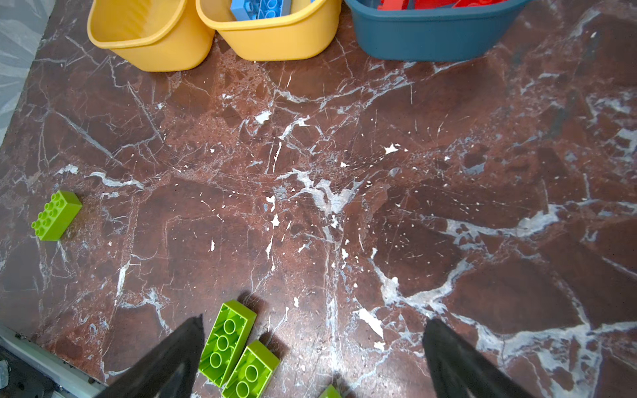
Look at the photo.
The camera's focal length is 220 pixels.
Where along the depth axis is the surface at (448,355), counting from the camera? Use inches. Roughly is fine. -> That's 3 in.
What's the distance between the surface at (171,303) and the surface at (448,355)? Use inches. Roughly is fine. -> Approximately 12 in.
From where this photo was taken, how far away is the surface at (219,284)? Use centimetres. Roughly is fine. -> 26 cm from the camera.
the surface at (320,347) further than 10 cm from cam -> yes
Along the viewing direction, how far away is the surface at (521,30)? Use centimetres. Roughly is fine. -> Depth: 22 cm.
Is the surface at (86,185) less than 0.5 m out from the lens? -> yes
